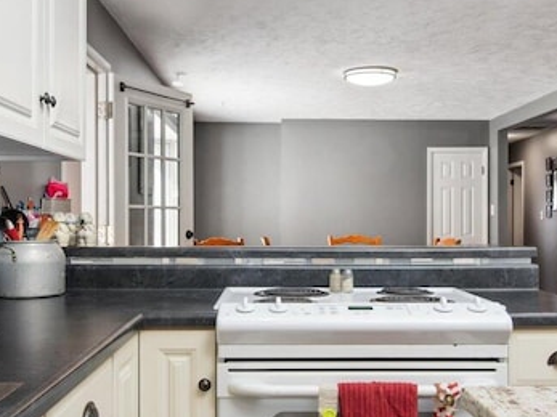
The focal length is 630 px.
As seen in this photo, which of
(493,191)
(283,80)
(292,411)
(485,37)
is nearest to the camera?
(292,411)

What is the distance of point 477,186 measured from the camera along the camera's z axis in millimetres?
7819

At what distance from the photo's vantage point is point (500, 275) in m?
2.37

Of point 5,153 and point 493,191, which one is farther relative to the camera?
point 493,191

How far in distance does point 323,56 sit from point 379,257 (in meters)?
2.80

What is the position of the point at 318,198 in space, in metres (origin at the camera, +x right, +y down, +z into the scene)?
(0.49, -0.12, 7.84)

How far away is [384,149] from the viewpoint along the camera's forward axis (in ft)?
25.8

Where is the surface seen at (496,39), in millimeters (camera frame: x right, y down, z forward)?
(1494, -1157, 4488)

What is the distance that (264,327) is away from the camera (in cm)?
167

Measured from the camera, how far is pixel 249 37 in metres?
4.37

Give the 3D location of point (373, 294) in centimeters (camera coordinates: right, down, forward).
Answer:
(32, 29, 215)

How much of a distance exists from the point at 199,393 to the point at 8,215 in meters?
0.99

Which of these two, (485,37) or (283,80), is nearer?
(485,37)

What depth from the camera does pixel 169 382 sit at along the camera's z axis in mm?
1700

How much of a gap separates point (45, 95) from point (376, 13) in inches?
104

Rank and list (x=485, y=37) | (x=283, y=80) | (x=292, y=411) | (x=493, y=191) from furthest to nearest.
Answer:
(x=493, y=191)
(x=283, y=80)
(x=485, y=37)
(x=292, y=411)

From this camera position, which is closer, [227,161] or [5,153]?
[5,153]

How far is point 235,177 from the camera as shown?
8.07 metres

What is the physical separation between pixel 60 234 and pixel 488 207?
20.7 ft

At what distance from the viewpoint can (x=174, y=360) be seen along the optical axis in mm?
1707

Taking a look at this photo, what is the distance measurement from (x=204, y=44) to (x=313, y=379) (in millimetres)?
3307

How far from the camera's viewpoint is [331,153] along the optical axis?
783cm

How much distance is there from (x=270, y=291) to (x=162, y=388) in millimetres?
554
